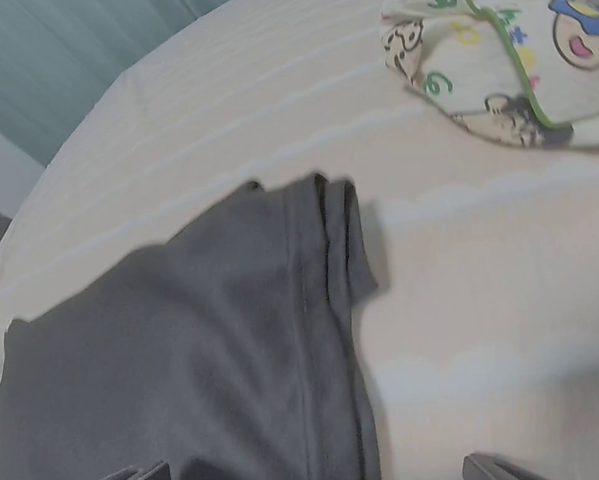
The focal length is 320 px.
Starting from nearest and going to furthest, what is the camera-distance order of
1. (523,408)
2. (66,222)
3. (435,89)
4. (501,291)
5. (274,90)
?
(523,408)
(501,291)
(435,89)
(274,90)
(66,222)

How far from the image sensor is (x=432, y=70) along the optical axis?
0.498 feet

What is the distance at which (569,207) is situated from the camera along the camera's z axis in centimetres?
10.8

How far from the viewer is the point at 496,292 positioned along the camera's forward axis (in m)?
0.104

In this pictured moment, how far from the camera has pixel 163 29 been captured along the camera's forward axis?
4.534 feet

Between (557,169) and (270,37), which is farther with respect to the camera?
(270,37)

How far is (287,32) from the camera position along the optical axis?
15.52 inches

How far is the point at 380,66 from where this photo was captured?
0.760ft

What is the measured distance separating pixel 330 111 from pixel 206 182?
0.104 m

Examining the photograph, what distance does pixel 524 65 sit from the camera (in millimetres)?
111

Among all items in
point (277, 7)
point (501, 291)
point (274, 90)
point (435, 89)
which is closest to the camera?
point (501, 291)

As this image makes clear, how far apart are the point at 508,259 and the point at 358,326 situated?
0.063 metres

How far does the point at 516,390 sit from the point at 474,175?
95 mm

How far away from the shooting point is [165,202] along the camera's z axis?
26.0 cm

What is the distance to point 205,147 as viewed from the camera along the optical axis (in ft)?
0.924

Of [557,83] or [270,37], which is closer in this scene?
[557,83]

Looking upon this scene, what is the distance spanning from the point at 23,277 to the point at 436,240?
0.533 m

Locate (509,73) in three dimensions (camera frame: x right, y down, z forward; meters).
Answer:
(0.092, -0.079, 0.125)

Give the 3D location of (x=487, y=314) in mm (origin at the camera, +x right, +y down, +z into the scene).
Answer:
(66, 24, 101)

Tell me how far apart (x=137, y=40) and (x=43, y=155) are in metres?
1.182

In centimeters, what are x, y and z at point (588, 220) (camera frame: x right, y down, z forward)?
(11.2, -1.3, 10.1)

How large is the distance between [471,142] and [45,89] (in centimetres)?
227.1

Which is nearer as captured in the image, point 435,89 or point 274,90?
point 435,89
